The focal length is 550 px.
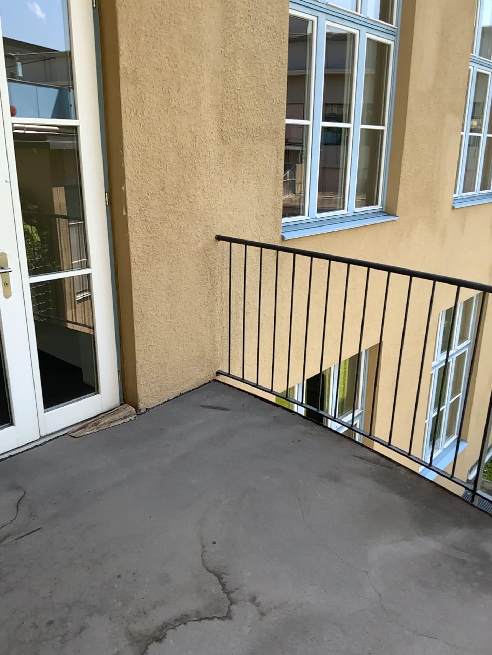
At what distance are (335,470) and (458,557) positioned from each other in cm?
73

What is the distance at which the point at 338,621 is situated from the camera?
1.91 m

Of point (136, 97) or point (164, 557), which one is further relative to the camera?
point (136, 97)

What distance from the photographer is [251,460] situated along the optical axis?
2.88 metres

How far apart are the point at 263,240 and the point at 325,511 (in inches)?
80.4

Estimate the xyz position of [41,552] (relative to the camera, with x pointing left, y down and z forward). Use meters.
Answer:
(0.83, 0.94, 2.21)

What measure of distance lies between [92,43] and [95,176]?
66 centimetres

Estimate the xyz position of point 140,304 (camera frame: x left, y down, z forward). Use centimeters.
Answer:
(61, -9, 322)

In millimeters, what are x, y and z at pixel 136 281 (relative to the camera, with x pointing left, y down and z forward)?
(634, -226, 3172)

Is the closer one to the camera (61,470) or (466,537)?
(466,537)

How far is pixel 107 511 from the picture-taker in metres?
2.46

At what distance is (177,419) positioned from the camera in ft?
10.8

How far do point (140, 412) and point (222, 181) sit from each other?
1.55 meters

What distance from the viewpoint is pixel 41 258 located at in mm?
2873

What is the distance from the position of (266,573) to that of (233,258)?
7.04ft

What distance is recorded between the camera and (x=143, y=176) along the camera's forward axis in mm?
3029

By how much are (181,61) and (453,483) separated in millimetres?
2663

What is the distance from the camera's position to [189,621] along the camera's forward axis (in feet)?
6.19

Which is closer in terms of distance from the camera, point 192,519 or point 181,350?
point 192,519

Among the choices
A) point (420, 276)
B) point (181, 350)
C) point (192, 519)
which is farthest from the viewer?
point (181, 350)

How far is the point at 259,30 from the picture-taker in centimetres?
347

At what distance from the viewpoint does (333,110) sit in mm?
4855

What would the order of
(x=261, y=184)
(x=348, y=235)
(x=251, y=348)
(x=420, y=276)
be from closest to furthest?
(x=420, y=276) → (x=261, y=184) → (x=251, y=348) → (x=348, y=235)
